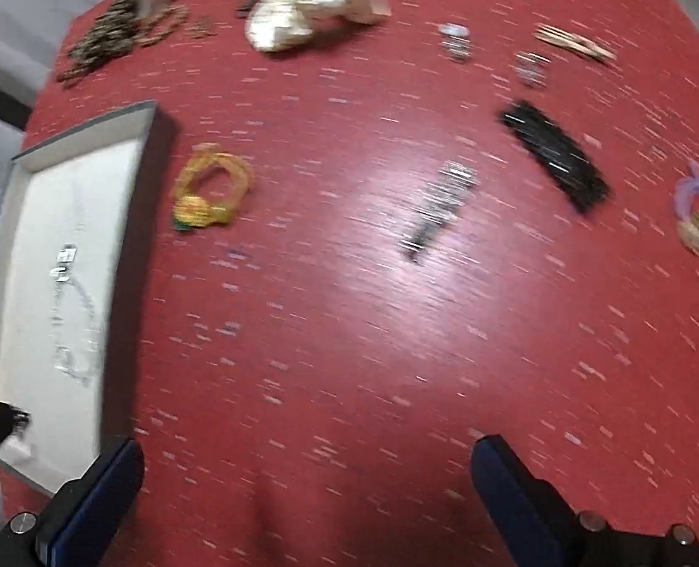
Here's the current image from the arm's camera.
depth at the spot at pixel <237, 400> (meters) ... 0.21
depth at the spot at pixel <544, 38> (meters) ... 0.22
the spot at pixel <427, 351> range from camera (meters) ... 0.19
